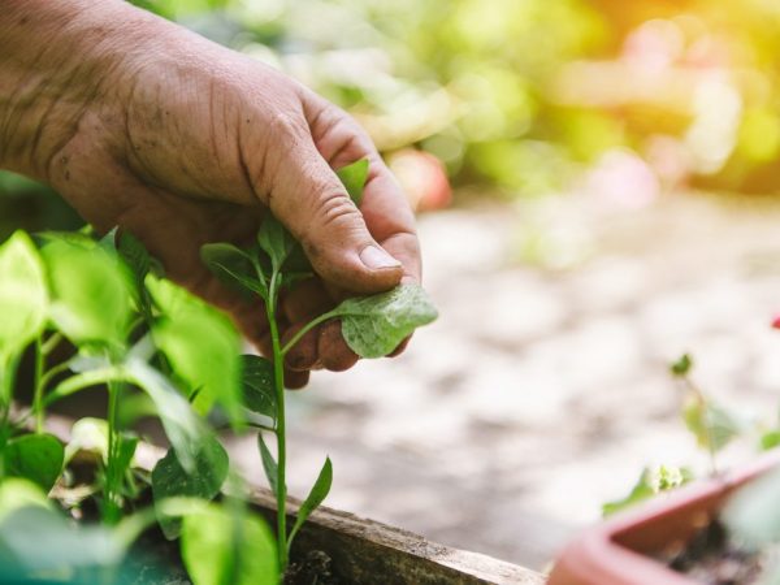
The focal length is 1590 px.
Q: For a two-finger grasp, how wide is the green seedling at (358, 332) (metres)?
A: 0.10 m
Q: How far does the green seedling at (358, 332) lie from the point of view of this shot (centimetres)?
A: 70 cm
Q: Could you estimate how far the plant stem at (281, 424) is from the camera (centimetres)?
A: 68 cm
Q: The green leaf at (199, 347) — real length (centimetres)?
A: 6 cm
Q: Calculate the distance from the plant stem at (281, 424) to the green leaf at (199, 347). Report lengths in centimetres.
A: 14 cm
